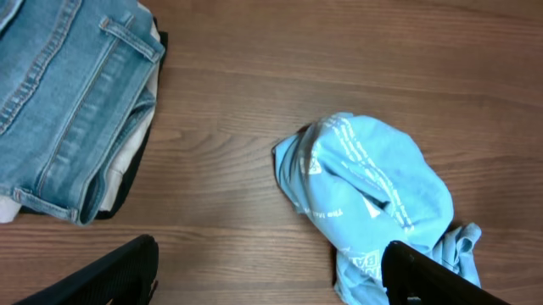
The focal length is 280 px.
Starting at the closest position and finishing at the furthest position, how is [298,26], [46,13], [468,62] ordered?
1. [46,13]
2. [298,26]
3. [468,62]

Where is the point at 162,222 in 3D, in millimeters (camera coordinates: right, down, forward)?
(-139, 88, 347)

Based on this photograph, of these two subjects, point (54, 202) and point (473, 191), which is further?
point (473, 191)

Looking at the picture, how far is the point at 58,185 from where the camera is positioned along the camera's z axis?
0.225 meters

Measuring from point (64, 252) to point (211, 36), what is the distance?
0.332 metres

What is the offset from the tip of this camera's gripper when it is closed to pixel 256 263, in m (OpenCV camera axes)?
(-0.020, 0.112, 0.266)

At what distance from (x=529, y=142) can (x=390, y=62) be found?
28.3cm

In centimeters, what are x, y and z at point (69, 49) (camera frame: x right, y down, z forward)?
(-16.7, -8.5, 22.4)

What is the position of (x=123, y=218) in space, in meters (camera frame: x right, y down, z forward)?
(-0.185, 0.081, 0.339)

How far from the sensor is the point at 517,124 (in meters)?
0.469

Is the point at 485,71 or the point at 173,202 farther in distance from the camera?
the point at 485,71

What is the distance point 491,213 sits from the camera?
437 mm

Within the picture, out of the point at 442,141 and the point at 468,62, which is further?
the point at 468,62

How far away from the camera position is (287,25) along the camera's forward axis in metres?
0.413

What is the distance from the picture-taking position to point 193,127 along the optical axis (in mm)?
369

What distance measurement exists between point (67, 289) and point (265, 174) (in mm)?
322

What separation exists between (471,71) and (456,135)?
0.392ft

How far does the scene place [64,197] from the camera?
0.745 ft

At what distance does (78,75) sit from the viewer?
22.6 centimetres

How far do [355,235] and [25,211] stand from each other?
1.243ft

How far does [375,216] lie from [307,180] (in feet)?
0.302

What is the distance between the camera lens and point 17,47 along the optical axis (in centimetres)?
21.6

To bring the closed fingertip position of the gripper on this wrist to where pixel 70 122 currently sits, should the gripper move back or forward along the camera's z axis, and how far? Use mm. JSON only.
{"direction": "forward", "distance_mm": 130}

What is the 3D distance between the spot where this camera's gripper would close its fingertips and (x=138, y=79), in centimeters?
21.4

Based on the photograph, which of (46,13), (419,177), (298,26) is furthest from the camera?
(298,26)

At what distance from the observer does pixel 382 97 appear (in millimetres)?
427

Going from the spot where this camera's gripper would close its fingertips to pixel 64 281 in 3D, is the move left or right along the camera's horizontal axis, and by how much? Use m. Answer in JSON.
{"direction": "left", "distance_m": 0.046}
